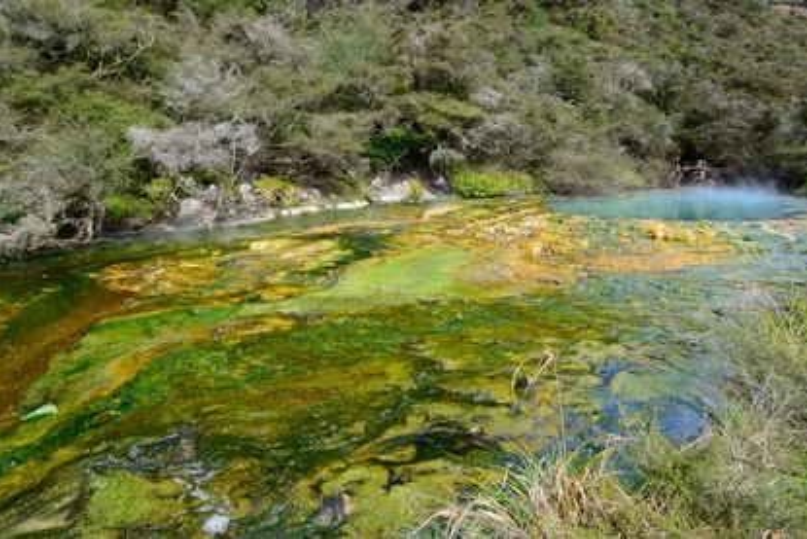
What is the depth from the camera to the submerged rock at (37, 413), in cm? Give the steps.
Opposite edges: (19, 419), (58, 406)
True size across the view ~ 28.2 cm
Size in the image = sqrt((58 - 19)**2 + (419 - 406)**2) = 41 px
Focal length ~ 570 px
Depth = focal length * true size / size in the image = 570 * 28.2 / 41 = 392.0 cm
